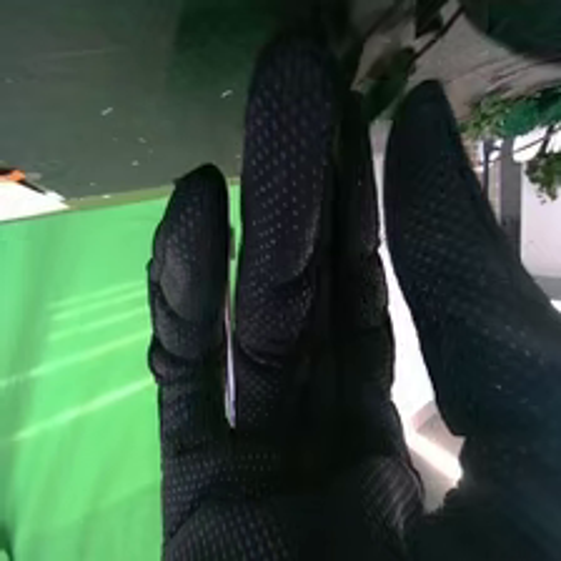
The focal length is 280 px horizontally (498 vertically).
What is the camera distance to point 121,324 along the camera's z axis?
108.3 cm

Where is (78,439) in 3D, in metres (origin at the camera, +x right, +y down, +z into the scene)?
(-0.763, 0.338, 1.047)

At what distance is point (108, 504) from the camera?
110.2 centimetres

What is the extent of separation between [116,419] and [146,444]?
129 millimetres

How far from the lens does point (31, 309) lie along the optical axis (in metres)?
0.97

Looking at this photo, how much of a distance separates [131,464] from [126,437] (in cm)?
7.0

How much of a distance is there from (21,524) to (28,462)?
126 mm

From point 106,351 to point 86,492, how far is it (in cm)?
31.0

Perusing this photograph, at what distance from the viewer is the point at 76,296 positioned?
40.16 inches

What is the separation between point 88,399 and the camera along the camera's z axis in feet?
3.45

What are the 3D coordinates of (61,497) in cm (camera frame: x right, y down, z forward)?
(-82.0, 45.4, 103.6)

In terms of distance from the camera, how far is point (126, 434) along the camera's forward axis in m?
1.12

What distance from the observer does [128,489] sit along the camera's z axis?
1132 millimetres

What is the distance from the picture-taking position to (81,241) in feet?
3.34

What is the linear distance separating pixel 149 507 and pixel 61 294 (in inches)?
22.83

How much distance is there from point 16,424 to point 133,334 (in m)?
0.40

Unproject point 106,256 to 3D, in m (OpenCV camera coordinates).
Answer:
(-0.661, -0.046, 1.051)

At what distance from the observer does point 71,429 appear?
40.79 inches
